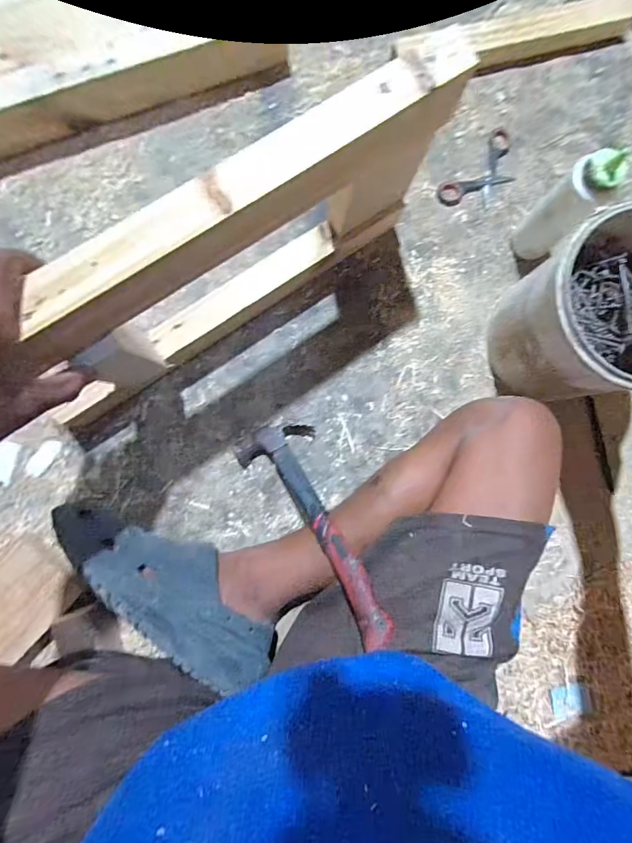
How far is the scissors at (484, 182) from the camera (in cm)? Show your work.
Edges: (508, 133), (439, 203)
Actual size across the line of sight ≈ 13.8 cm
Apparent size = √((508 - 439)² + (203 - 133)²) = 98 px
Focal length ≈ 410 px
Depth = focal length · actual size / apparent size = 410 · 13.8 / 98 = 57.7 cm
